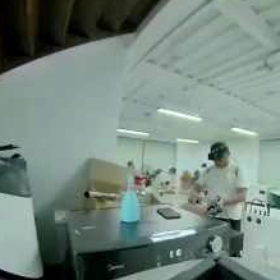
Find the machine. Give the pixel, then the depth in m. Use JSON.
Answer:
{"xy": [149, 248], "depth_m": 0.561}

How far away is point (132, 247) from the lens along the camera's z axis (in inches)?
21.52

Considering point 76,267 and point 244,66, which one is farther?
point 244,66

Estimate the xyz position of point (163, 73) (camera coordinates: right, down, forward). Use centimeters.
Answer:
(33.2, -108.8, 316.1)

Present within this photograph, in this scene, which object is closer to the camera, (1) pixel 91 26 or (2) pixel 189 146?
(1) pixel 91 26

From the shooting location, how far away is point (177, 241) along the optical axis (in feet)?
1.963

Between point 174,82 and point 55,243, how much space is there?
2.922 m

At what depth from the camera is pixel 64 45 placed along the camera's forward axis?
6.056 ft

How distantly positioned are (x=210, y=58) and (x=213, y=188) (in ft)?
5.993

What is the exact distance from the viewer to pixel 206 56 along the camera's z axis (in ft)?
8.275

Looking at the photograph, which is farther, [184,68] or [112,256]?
[184,68]

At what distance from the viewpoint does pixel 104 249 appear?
20.64 inches

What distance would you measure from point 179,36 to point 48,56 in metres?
1.440

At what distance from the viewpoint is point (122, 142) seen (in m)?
6.438

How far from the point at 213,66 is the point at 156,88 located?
1.401 metres

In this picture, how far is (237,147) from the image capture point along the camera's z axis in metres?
5.166

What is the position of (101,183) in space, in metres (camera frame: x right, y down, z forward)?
(-0.359, 0.389, 1.837)

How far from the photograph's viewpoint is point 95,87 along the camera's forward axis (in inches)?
81.40
